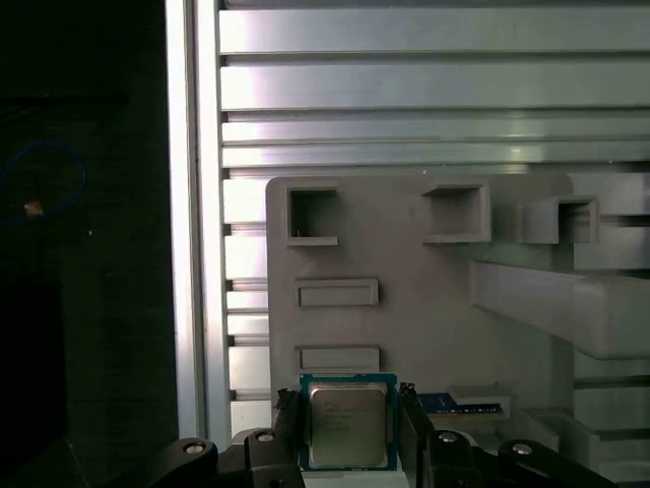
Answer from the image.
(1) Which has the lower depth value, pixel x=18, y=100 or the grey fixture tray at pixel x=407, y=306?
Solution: The grey fixture tray at pixel x=407, y=306
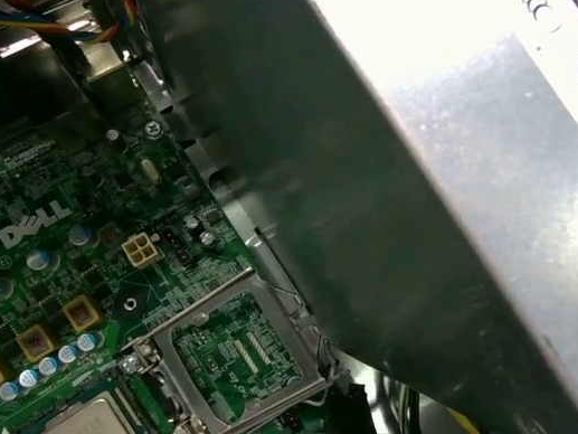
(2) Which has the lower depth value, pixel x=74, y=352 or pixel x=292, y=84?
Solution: Pixel x=292, y=84
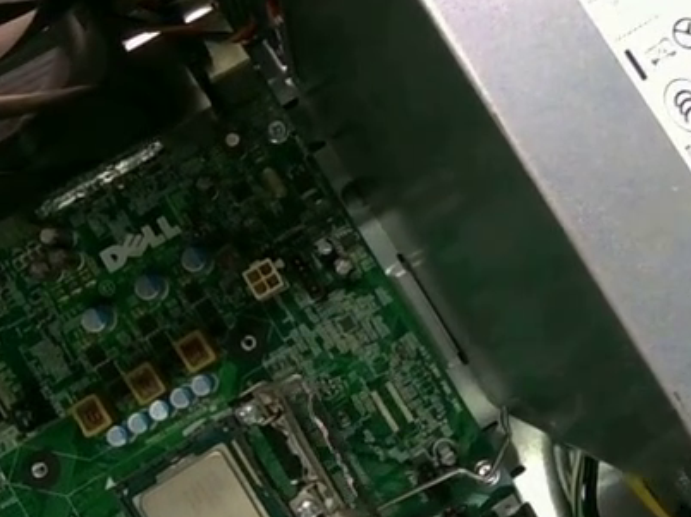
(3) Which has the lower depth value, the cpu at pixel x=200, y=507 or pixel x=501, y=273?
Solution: Pixel x=501, y=273
